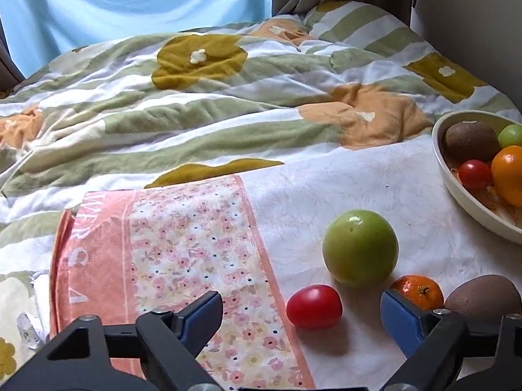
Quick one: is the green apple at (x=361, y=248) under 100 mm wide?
Yes

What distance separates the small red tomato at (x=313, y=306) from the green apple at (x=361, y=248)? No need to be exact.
47 mm

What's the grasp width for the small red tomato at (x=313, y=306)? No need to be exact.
36 mm

